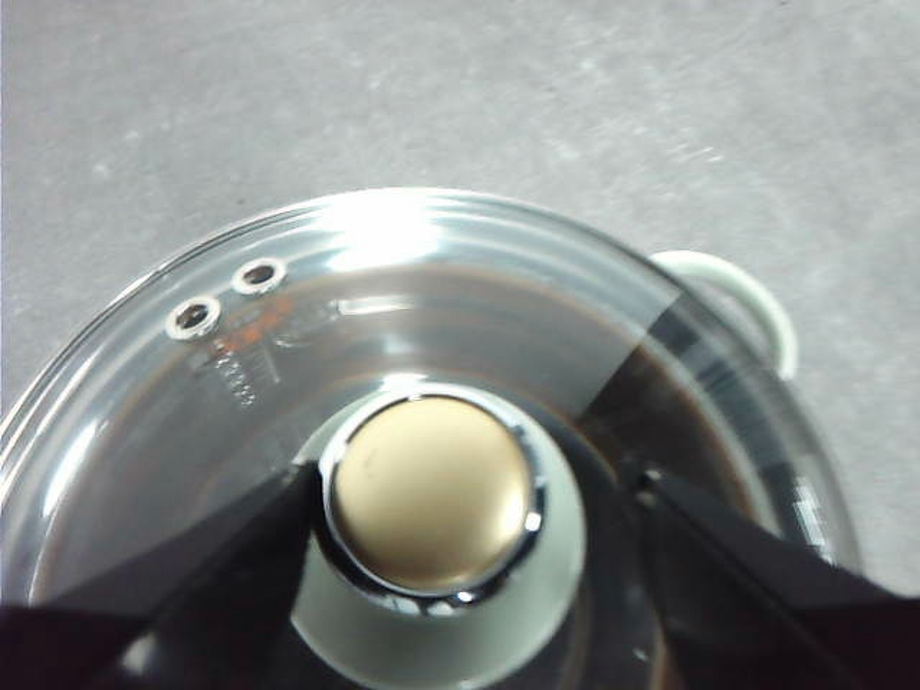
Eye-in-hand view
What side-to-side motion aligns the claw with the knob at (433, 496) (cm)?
left 0.7cm
